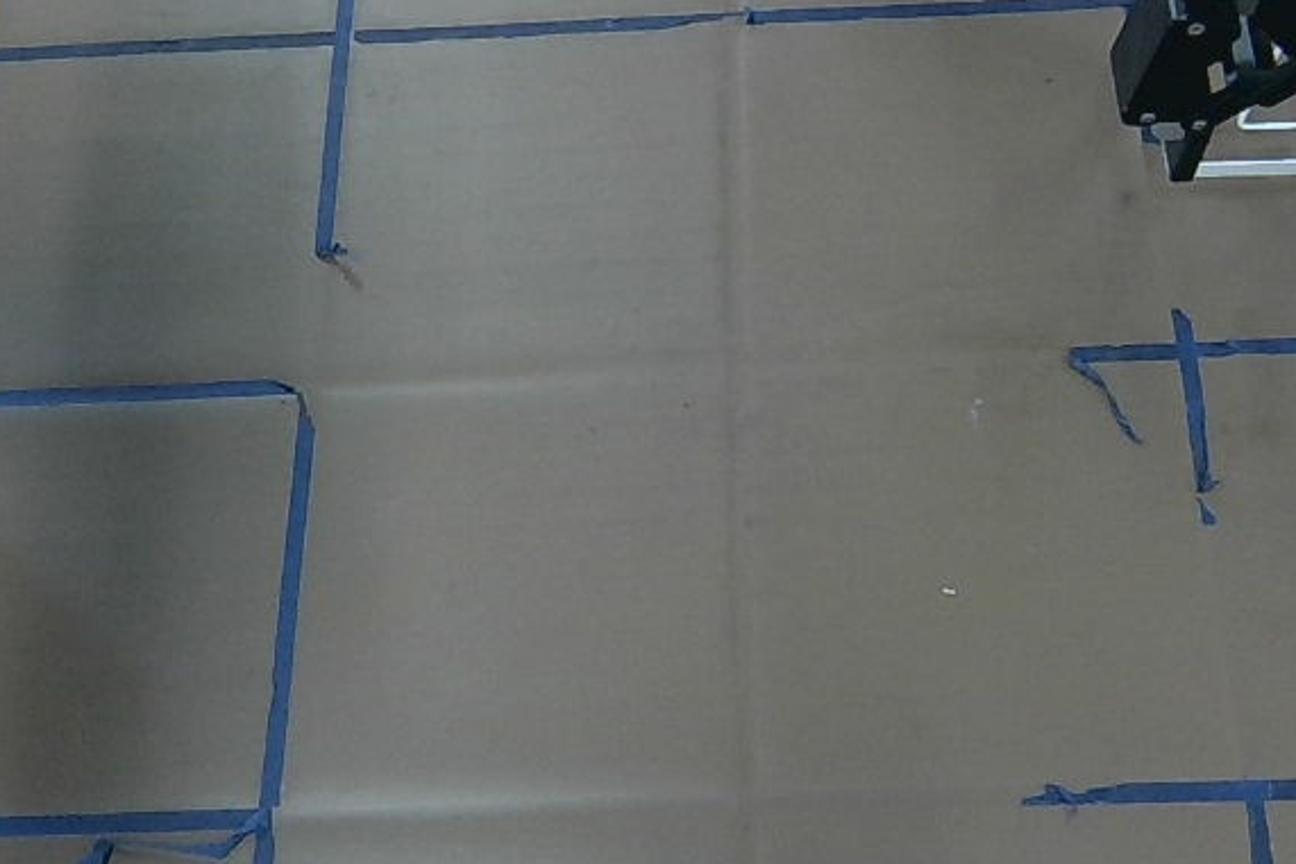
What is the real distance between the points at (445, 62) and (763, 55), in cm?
19.7
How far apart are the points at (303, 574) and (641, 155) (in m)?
0.31
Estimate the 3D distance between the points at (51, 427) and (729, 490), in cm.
38.7
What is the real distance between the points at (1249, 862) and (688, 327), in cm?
40.2
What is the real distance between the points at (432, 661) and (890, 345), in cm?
30.2
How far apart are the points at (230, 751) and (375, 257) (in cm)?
29.3
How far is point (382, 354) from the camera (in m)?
0.90
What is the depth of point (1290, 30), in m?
0.47
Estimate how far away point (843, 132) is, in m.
0.94
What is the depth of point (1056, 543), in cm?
83.1
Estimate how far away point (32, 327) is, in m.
0.92
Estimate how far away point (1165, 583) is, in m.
0.82
